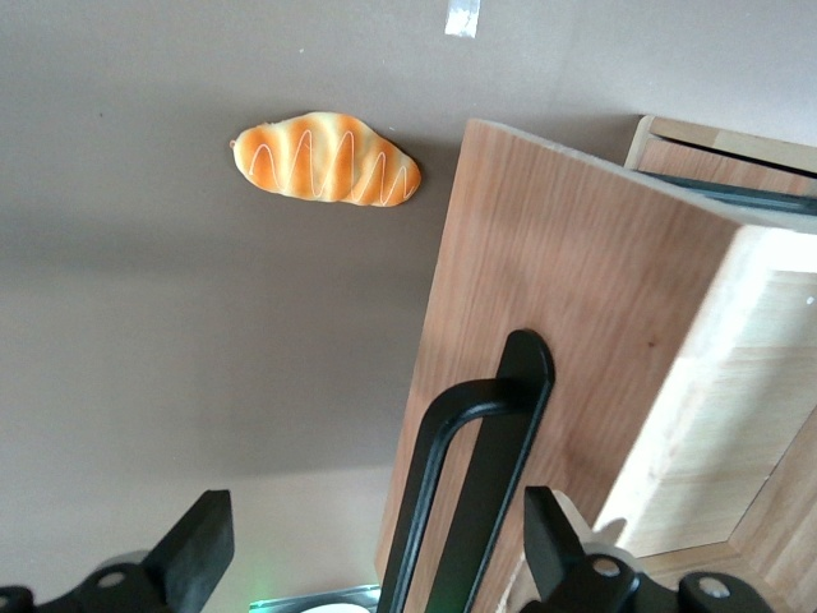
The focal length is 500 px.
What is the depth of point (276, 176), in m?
0.337
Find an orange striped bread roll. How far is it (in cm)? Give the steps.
Location: (315, 156)
Edge pixels: (232, 147), (416, 166)
Size in pixels = sqrt((416 - 232)^2 + (166 - 147)^2) = 185 px
Actual size: about 13.1 cm
Depth = focal length * actual size / size in pixels = 500 * 13.1 / 185 = 35.4 cm
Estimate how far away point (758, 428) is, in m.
0.336
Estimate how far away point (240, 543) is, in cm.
53.6
